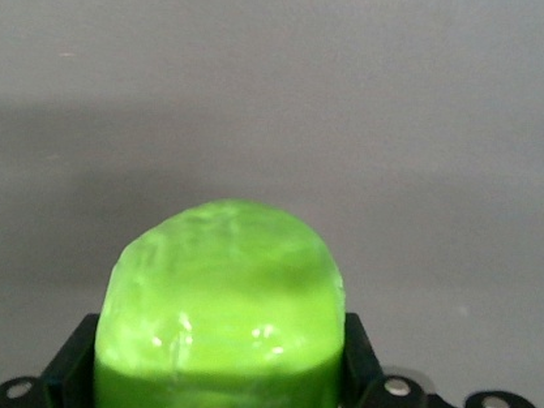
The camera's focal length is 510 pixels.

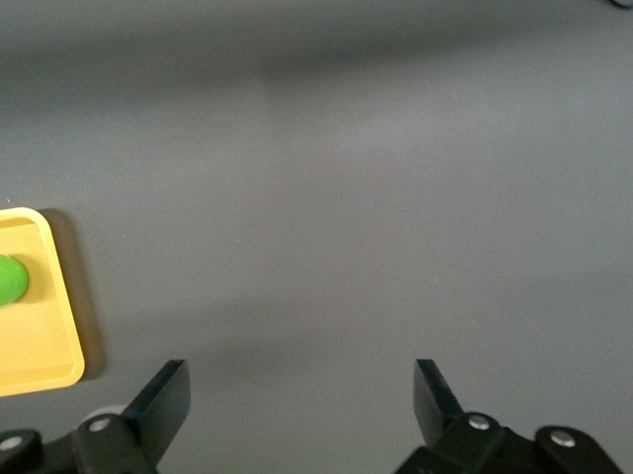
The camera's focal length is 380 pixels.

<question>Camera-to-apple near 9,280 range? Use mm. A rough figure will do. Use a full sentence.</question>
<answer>From the viewpoint of this photo, the apple near 9,280 is 519 millimetres away.</answer>
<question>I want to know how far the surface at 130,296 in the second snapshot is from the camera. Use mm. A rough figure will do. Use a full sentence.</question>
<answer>The camera sees the surface at 130,296 in the second snapshot at a depth of 562 millimetres.</answer>
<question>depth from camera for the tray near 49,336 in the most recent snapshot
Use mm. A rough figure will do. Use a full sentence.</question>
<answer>The distance from the camera to the tray near 49,336 in the most recent snapshot comes out to 571 millimetres.</answer>
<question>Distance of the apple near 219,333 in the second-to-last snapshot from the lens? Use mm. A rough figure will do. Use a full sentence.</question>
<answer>The apple near 219,333 in the second-to-last snapshot appears at a camera distance of 118 millimetres.</answer>
